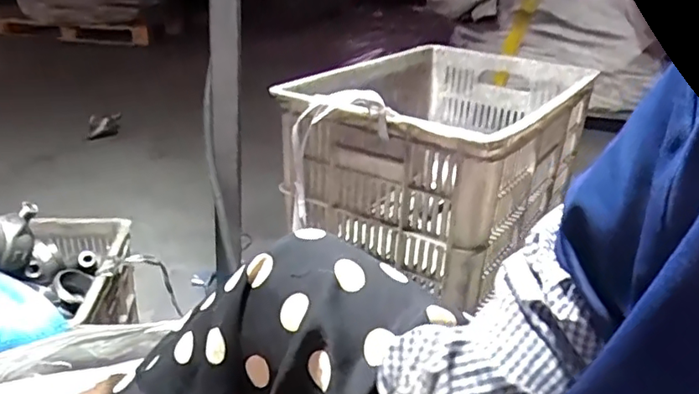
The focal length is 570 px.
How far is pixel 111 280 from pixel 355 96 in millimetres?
519

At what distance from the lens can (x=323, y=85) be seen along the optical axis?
0.815 meters

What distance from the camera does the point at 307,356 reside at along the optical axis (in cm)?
38.7

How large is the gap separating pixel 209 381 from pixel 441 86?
795 mm

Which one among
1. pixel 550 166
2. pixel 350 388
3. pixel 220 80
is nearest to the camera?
pixel 350 388

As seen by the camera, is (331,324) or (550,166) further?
(550,166)

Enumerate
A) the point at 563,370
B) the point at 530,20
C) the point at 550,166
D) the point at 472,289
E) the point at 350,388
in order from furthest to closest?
the point at 530,20
the point at 550,166
the point at 472,289
the point at 350,388
the point at 563,370

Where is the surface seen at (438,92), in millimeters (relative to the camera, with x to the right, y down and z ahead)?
(172, -202, 1091)

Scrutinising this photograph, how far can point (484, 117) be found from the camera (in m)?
1.062

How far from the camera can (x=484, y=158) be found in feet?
1.981

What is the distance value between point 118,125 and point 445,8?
5.016 feet

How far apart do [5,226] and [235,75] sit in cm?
45.8

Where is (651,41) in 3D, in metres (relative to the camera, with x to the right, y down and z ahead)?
(1.216, -0.626, 2.275)

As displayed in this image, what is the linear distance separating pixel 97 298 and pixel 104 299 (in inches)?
0.72

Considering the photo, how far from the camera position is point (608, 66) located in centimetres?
222.2

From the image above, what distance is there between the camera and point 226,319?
0.425 metres

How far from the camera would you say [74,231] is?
1.036 m

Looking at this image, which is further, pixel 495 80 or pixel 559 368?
pixel 495 80

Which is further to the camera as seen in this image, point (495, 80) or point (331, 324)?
point (495, 80)

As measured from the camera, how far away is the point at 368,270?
16.81 inches

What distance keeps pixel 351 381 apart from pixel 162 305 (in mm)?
1026

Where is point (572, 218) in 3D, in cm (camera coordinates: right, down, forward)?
(12.2, 1.2, 30.9)

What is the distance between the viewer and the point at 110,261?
915mm
